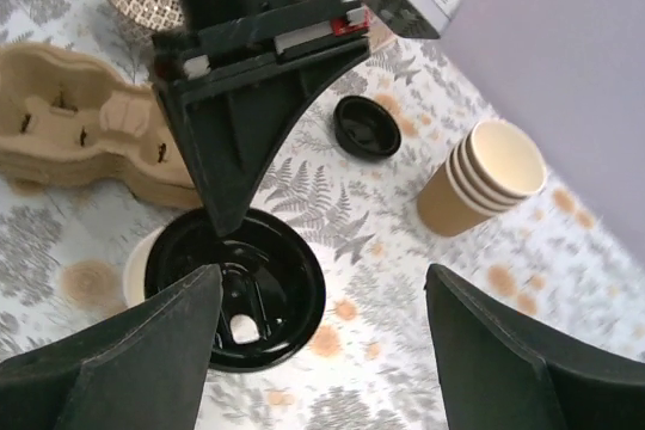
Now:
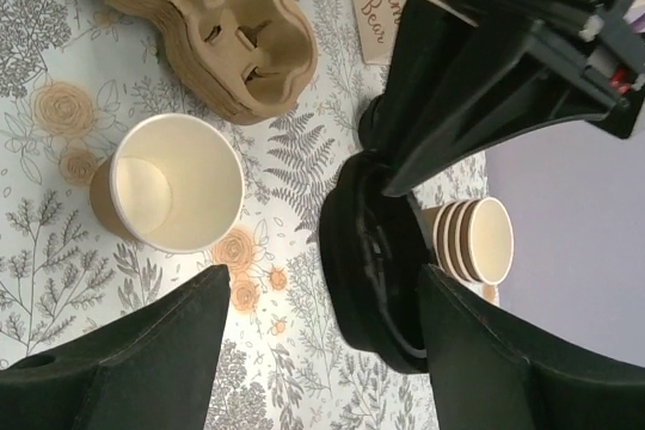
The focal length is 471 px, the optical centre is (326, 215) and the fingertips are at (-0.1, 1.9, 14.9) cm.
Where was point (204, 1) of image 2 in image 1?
[132, 134]
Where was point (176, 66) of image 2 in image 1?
[145, 196]
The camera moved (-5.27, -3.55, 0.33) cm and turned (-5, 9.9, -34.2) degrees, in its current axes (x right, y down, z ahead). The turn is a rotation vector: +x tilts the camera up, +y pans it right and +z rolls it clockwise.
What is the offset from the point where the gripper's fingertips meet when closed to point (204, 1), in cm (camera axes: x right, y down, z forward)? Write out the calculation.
Same point in image 1: (132, 134)
Lens distortion: small
Corrected for the turn = (132, 134) rotated by (5, -9.9, 34.2) degrees = (130, -47)
Disparity in x = 130 - 204 = -74 px
Pixels from centre = 130 - 326 = -196 px
Depth = (focal length * move right - pixels from centre * move ahead) / disparity = (471 * (-5.27) - (-196) * 0.33) / (-74) = (-2482.17 - (-64.68)) / (-74) = -2417.49 / (-74) = 32.7 cm
Right of the camera = (x - centre x) * depth / focal length = (204 - 326) * 32.7 / 471 = -8.5 cm
Down from the camera = (y - centre y) * depth / focal length = (1 - 215) * 32.7 / 471 = -14.9 cm
From the fingertips = (right, down, depth) - fingertips = (-8.5, -14.9, 32.7) - (-0.1, 1.9, 14.9) = (-8.4, -16.8, 17.8) cm
Between the fingers? no
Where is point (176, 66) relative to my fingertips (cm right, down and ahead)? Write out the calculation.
Same point in image 1: (145, 196)
Lens distortion: small
Corrected for the turn = (145, 196) rotated by (5, -9.9, 34.2) degrees = (105, 20)
Disparity in x = 105 - 176 = -71 px
Pixels from centre = 105 - 326 = -221 px
Depth = (focal length * move right - pixels from centre * move ahead) / disparity = (471 * (-5.27) - (-221) * 0.33) / (-71) = (-2482.17 - (-72.93)) / (-71) = -2409.24 / (-71) = 33.9 cm
Right of the camera = (x - centre x) * depth / focal length = (176 - 326) * 33.9 / 471 = -10.8 cm
Down from the camera = (y - centre y) * depth / focal length = (66 - 215) * 33.9 / 471 = -10.7 cm
From the fingertips = (right, down, depth) - fingertips = (-10.8, -10.7, 33.9) - (-0.1, 1.9, 14.9) = (-10.7, -12.6, 19.0) cm
Between the fingers? no
